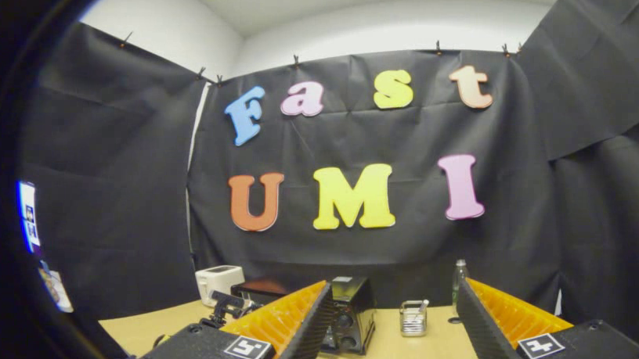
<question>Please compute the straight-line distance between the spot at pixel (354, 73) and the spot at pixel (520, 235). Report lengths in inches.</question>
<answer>49 inches</answer>
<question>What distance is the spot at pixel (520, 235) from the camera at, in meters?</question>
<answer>0.74 meters</answer>
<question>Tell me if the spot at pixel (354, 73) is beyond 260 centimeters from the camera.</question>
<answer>No</answer>
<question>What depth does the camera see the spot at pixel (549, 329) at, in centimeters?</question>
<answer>5 centimeters</answer>
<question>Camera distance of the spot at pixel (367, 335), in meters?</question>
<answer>0.55 meters</answer>
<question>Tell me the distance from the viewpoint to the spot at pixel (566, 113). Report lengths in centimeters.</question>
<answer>60 centimeters</answer>
